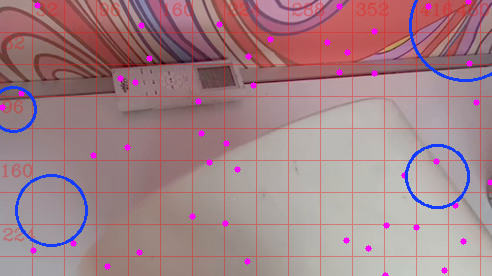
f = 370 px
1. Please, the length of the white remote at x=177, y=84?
15.4 centimetres.
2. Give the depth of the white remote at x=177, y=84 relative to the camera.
43.6 centimetres.
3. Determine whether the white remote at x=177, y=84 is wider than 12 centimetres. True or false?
False.
